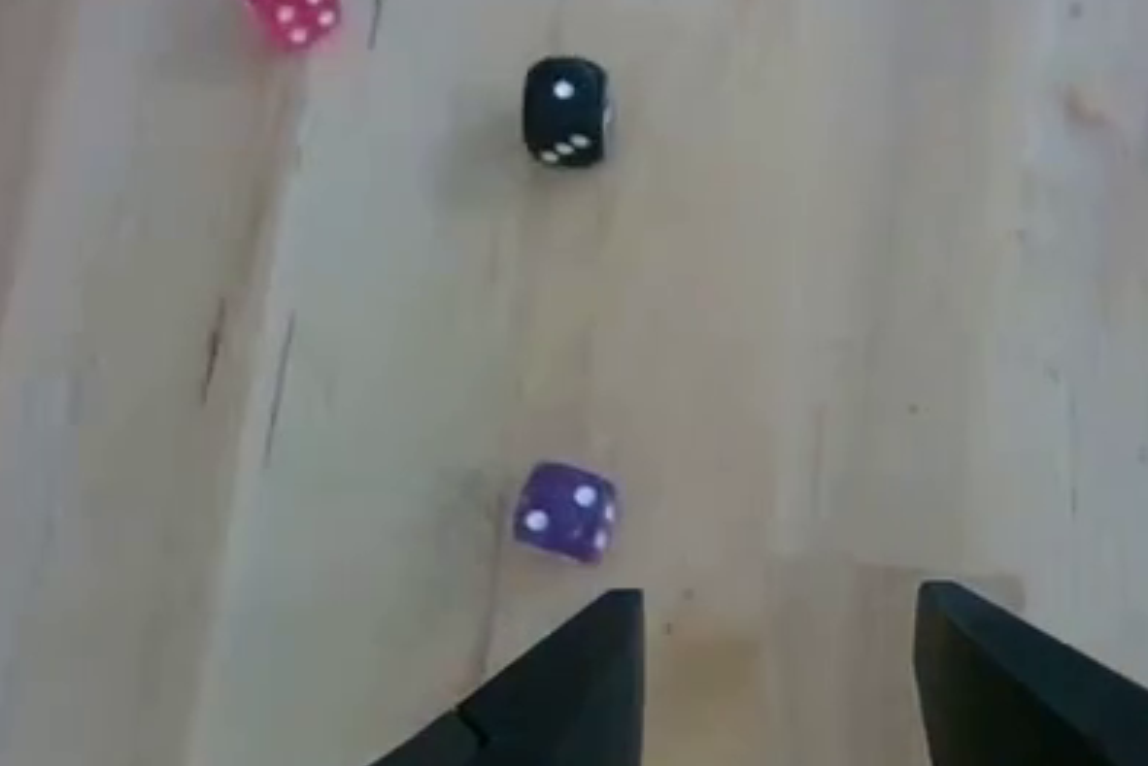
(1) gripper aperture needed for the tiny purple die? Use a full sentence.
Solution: Side to side, the width of the tiny purple die is about 15 millimetres.
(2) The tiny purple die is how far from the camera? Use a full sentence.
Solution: The tiny purple die lies at roughly 147 millimetres from the camera.
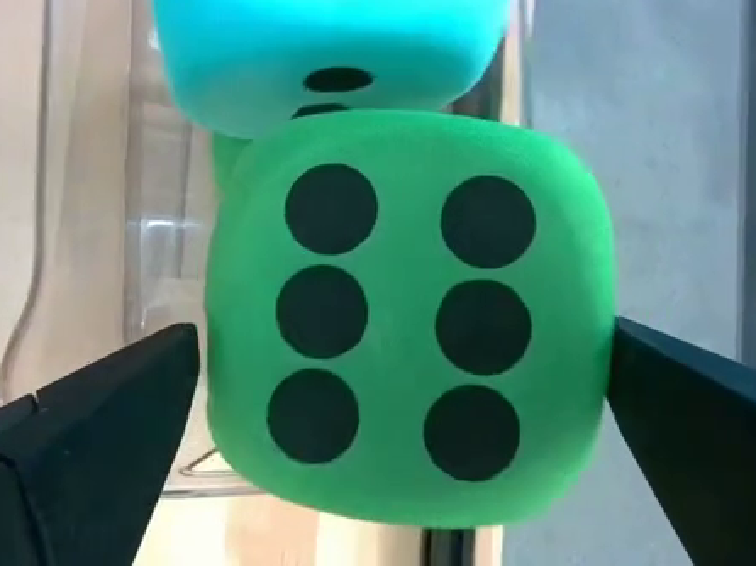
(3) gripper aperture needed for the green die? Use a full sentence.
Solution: Side to side, the width of the green die is about 75 millimetres.
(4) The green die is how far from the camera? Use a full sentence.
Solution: The green die lies at roughly 101 millimetres from the camera.
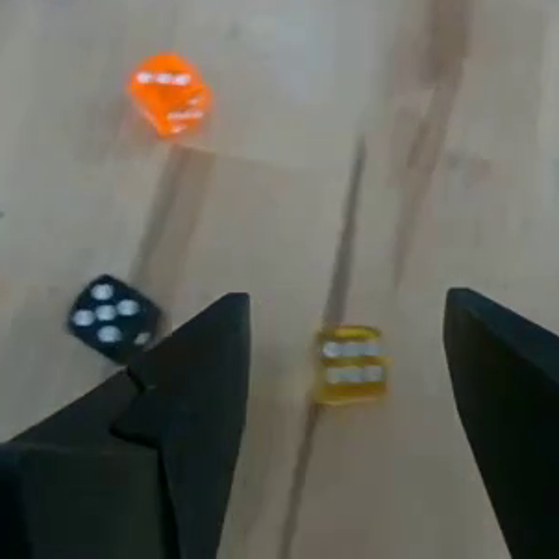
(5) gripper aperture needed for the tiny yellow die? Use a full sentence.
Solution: Side to side, the width of the tiny yellow die is about 13 millimetres.
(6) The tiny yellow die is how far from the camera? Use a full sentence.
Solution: The tiny yellow die lies at roughly 118 millimetres from the camera.
